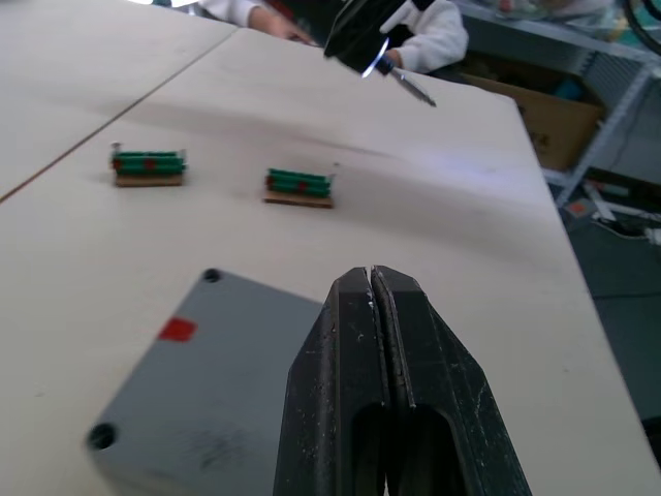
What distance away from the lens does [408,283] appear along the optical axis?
0.081m

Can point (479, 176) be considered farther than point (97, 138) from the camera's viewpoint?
Yes

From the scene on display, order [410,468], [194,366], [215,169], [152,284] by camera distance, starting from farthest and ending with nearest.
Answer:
[215,169] → [152,284] → [194,366] → [410,468]

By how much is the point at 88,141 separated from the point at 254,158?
0.128 m

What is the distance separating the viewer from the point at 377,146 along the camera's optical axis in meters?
0.387

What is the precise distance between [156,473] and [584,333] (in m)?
0.257

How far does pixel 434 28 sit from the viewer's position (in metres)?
1.027

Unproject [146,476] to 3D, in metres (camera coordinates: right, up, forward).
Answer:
(-0.052, -0.064, 0.113)

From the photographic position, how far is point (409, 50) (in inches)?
38.69

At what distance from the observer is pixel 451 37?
1.025m

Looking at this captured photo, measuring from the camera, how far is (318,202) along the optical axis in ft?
0.997

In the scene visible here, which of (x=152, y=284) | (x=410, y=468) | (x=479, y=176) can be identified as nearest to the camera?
(x=410, y=468)

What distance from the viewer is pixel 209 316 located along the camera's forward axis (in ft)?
0.507

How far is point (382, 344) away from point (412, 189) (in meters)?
0.290

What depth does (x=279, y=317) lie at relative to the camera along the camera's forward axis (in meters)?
0.159

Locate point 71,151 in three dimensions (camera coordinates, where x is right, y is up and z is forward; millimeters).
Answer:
(-196, 73, 304)

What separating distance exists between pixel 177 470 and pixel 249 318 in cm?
5.7

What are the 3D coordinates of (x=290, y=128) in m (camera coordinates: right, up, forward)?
(-0.038, 0.112, 0.382)

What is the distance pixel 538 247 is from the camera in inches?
12.57

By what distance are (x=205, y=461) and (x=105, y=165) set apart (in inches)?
9.89

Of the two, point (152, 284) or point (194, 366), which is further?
point (152, 284)

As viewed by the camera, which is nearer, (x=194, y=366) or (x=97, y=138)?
(x=194, y=366)
